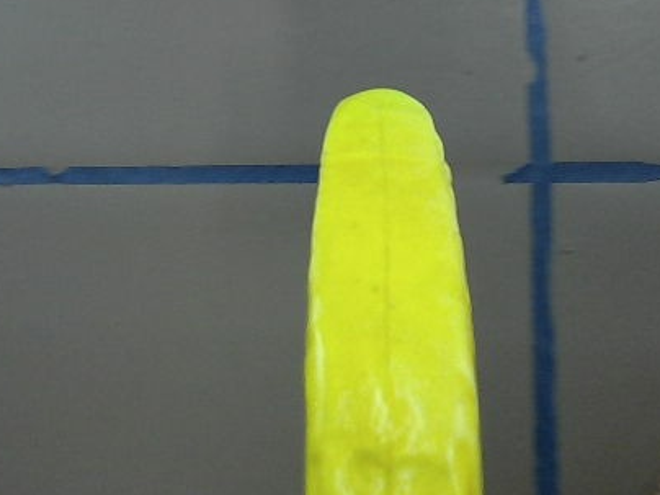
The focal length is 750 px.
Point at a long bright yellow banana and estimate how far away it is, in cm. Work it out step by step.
Position in the image: (394, 486)
Edge pixels: (309, 326), (471, 326)
Span in pixels = 471 - 309 = 162 px
Physical span ≈ 2.8 cm
Distance = focal length × physical span / span in pixels = 750 × 2.8 / 162 = 13.0 cm
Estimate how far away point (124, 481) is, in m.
0.38
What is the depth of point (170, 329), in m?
0.39
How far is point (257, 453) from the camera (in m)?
0.37
